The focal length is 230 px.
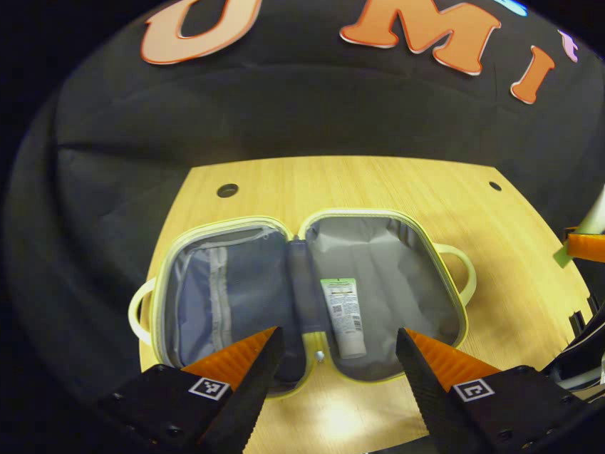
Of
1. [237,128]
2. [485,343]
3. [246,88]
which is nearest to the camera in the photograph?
[485,343]

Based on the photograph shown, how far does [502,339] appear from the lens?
10.14 inches

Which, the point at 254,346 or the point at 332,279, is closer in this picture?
the point at 254,346

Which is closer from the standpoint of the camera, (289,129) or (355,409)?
(355,409)

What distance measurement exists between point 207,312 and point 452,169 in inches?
34.19

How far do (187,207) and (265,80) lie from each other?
1.265 feet

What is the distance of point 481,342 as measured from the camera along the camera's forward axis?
0.265m

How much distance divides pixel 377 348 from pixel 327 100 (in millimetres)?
579

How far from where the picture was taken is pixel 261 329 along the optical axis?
28.1 cm

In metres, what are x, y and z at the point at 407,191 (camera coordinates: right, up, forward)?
(0.283, 0.115, 0.570)

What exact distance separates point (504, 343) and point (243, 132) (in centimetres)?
81.0

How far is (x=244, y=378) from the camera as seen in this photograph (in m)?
0.080

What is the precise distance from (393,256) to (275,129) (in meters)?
0.451

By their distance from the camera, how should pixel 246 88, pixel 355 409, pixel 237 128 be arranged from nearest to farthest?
pixel 355 409, pixel 246 88, pixel 237 128

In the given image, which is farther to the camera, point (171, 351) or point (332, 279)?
point (332, 279)

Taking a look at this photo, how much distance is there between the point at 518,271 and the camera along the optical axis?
36.2cm

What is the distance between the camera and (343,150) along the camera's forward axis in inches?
24.68

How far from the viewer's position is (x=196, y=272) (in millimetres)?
349

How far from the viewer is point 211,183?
59.8cm

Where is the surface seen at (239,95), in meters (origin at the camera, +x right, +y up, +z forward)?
(-0.157, 0.338, 0.427)

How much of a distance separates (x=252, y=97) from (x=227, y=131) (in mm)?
127

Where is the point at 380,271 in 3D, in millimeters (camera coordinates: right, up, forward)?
(141, -92, 389)

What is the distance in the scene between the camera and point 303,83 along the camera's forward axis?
41.5cm
